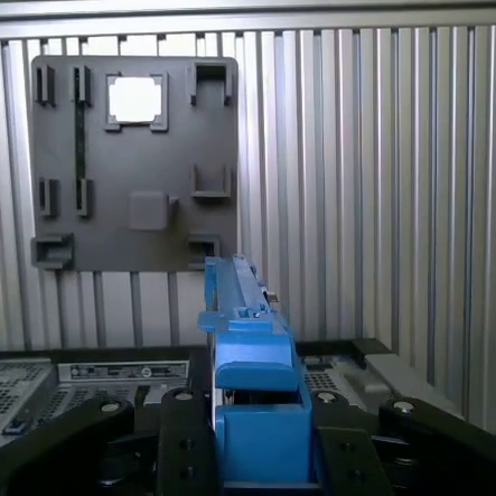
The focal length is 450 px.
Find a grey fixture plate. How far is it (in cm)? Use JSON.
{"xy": [133, 199], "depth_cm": 31.7}
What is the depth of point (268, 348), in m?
0.118
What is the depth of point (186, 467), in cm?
8.7
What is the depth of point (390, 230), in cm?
46.8
